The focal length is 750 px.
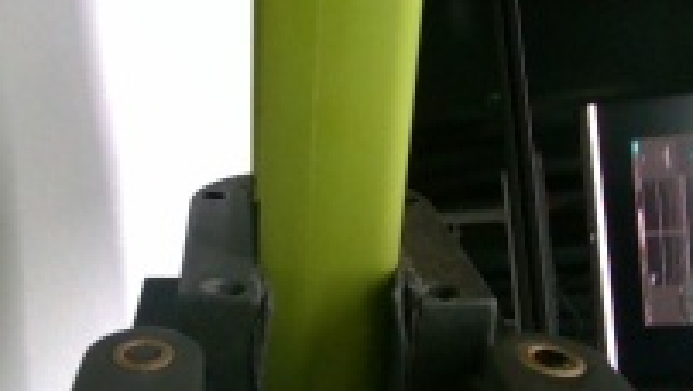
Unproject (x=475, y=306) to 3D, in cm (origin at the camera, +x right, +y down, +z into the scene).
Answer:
(1.2, 1.1, 7.8)

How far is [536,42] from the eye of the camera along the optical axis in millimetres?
1608

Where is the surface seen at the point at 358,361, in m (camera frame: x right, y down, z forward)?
(0.001, 0.018, 0.085)

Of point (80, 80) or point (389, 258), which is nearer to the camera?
point (389, 258)

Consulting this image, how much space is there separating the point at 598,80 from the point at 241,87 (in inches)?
54.62

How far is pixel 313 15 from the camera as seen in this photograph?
0.236ft

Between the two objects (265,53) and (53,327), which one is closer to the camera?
(265,53)

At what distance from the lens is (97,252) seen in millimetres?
185

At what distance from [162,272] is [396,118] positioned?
0.155 meters

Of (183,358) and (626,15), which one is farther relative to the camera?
(626,15)

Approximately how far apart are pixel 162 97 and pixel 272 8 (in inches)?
6.47

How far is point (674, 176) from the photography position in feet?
5.397

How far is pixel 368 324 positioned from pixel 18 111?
0.111m

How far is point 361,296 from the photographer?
0.082 meters

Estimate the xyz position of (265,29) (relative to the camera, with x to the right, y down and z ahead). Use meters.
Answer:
(-0.008, -0.016, 0.073)

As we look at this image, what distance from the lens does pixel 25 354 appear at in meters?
0.154

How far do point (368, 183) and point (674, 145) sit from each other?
168.3 cm

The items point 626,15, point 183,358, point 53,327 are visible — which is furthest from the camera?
point 626,15

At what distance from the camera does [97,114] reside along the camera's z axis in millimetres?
190

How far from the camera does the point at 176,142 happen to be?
9.29 inches

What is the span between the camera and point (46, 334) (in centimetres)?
16.2

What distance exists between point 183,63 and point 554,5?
4.920ft

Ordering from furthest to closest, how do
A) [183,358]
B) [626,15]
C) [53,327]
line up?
[626,15] → [53,327] → [183,358]
